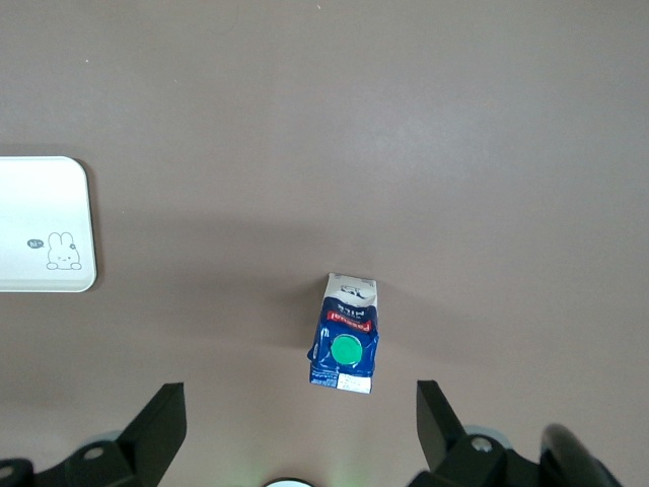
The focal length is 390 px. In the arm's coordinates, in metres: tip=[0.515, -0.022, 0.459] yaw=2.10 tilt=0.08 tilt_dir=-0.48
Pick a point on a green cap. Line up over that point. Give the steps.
Green cap: at (346, 347)
Where the gripper would land: (338, 235)
Offset right in the picture ≈ 0.014 m
Offset up in the picture ≈ -0.100 m
Picture right, in the arm's axes = (cos(yaw), sin(yaw)) = (cos(2.10), sin(2.10)) = (-0.505, 0.863)
Picture up, in the arm's axes = (-sin(yaw), cos(yaw)) = (-0.863, -0.505)
Move = offset right × picture right + offset up × picture up = 0.014 × (-0.505, 0.863) + (-0.100) × (-0.863, -0.505) = (0.079, 0.063) m
New position = tip + move = (0.515, -0.022) + (0.079, 0.063) = (0.594, 0.041) m
Distance to move = √(0.079² + 0.063²) = 0.101 m
Lined up before moving (within 0.02 m)? 0.101 ≥ 0.02, so no
